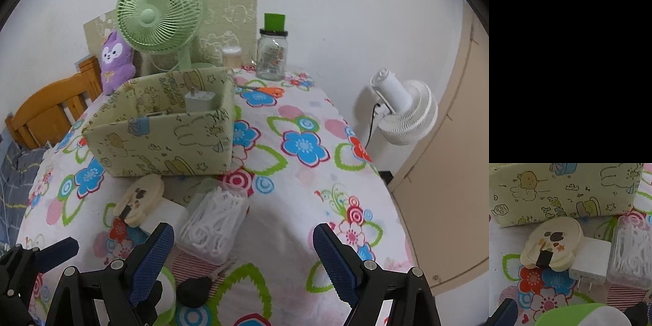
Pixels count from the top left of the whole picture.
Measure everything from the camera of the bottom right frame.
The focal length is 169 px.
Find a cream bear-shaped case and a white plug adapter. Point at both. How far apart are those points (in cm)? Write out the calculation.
Cream bear-shaped case: at (554, 243), depth ≈ 18.9 cm
White plug adapter: at (592, 264), depth ≈ 17.7 cm
Difference across the image ≈ 4.9 cm
Depth difference = 18.9 - 17.7 = 1.2 cm
Distance = sqrt(difference across the image^2 + depth difference^2) = sqrt(4.9^2 + 1.2^2) = 5.0 cm
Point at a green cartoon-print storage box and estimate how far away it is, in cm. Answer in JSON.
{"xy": [560, 184], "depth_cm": 17.7}
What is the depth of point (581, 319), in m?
0.16
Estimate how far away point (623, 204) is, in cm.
22.0
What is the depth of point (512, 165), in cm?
14.4
